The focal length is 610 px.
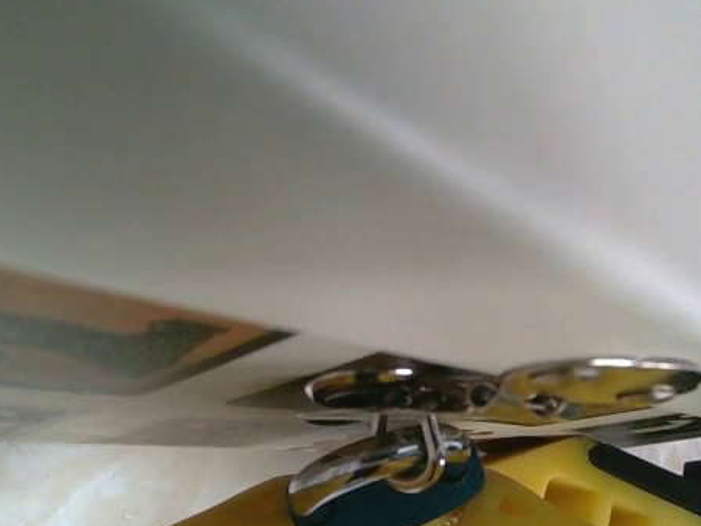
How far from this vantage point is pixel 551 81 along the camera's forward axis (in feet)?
0.149

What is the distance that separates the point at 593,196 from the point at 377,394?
3.3 cm

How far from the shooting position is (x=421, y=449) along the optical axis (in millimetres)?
74

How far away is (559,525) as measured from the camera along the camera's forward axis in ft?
0.238

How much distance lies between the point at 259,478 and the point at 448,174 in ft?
0.464

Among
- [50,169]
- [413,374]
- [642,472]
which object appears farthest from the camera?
[642,472]

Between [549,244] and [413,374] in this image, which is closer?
[549,244]

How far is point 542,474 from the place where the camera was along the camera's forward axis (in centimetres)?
11.4

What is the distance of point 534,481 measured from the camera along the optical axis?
114mm

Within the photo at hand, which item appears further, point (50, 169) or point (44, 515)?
point (44, 515)

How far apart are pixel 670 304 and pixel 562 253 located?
16 millimetres

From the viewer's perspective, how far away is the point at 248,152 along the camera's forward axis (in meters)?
0.036

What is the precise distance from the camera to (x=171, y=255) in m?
0.043

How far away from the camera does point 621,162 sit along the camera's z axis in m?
0.050

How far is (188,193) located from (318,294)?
0.014 metres

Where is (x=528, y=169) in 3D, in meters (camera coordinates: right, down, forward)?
(0.012, -0.006, 0.042)

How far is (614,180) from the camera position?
0.049m

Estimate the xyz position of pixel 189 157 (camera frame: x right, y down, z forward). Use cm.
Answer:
(-0.9, -0.6, 3.6)

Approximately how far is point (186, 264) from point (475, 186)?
0.82 inches

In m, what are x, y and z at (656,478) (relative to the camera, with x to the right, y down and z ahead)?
(0.061, 0.043, 0.117)

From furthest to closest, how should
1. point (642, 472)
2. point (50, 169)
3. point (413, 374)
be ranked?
1. point (642, 472)
2. point (413, 374)
3. point (50, 169)

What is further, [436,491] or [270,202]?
[436,491]
